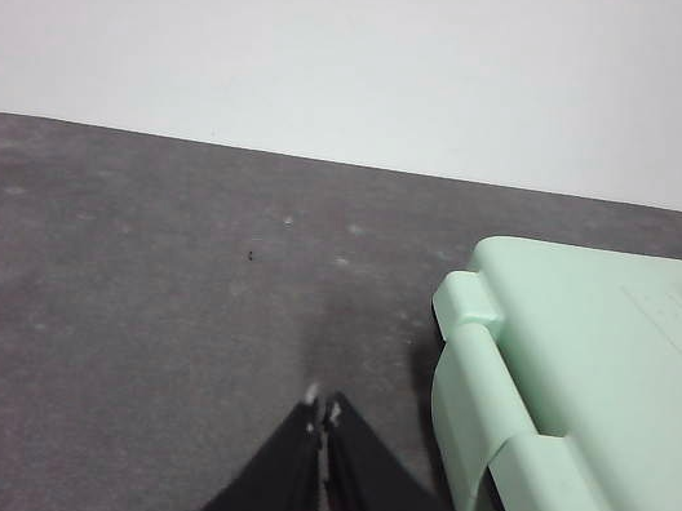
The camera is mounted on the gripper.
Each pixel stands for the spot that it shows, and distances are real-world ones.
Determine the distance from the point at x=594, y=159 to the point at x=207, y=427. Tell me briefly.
Around 61.9 cm, point to point.

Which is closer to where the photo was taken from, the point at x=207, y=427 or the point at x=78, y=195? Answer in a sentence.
The point at x=207, y=427 is nearer.

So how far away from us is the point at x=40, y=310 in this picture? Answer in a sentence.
I'd estimate 35.5 cm.

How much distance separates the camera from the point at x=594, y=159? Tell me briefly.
73.8 cm from the camera.

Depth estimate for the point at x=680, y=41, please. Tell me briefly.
Looks like 67.4 cm.

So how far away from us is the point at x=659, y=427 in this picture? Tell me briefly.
21.8 cm, roughly.

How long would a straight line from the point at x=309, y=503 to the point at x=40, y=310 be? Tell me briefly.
Somewhere around 31.5 cm.

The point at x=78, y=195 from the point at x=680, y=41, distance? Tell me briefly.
65.5 cm or so.

